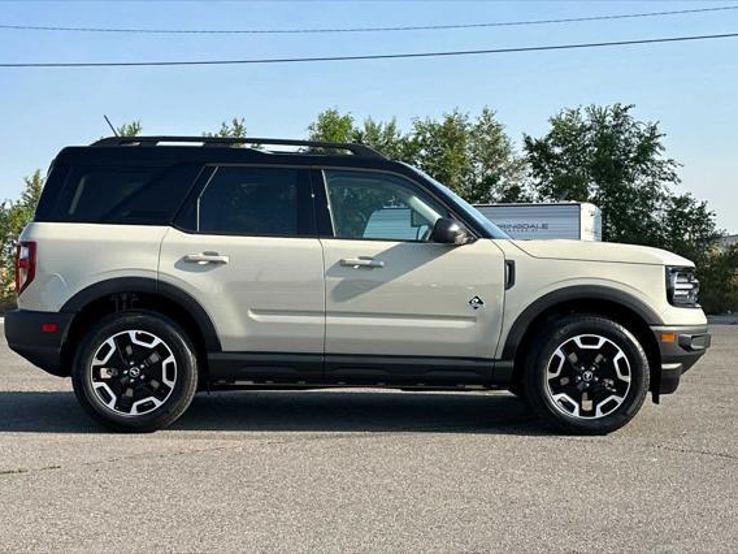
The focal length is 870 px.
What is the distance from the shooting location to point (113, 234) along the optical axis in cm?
629

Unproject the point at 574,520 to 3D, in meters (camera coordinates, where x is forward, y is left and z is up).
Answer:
(4.15, -0.98, -1.16)

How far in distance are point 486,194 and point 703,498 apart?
40501 mm

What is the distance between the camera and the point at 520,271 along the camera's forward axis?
20.4ft

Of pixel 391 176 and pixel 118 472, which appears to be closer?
pixel 118 472

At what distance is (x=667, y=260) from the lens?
6291 millimetres

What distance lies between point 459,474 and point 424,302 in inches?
59.2

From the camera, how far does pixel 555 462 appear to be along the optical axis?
5.33 meters

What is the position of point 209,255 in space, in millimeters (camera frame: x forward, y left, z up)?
(6222, 1133, 153)

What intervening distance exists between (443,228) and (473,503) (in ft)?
7.38

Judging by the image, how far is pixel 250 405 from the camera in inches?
298

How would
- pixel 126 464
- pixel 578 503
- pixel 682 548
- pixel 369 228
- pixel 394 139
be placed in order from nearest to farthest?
pixel 682 548 → pixel 578 503 → pixel 126 464 → pixel 369 228 → pixel 394 139

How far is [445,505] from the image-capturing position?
4.39 meters

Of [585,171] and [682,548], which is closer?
[682,548]

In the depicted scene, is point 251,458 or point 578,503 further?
point 251,458

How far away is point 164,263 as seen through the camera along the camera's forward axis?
20.4ft

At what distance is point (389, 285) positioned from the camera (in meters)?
6.17

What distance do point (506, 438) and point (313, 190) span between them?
2242 millimetres

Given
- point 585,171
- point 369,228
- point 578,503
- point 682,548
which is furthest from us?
point 585,171

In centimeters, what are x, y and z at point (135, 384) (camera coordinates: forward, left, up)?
(620, 165, -76)

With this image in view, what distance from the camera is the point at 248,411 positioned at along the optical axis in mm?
7210

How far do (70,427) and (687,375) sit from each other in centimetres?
685

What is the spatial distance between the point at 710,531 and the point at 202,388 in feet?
12.8
